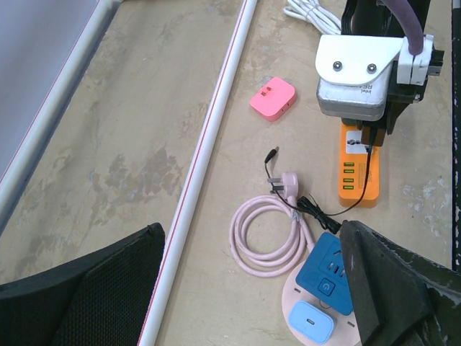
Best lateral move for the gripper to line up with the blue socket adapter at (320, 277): right.
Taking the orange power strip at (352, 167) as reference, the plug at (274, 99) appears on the left side in the photo.
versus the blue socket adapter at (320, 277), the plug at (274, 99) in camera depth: farther
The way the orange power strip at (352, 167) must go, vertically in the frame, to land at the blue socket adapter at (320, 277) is down.
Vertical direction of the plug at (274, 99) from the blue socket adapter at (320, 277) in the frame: up
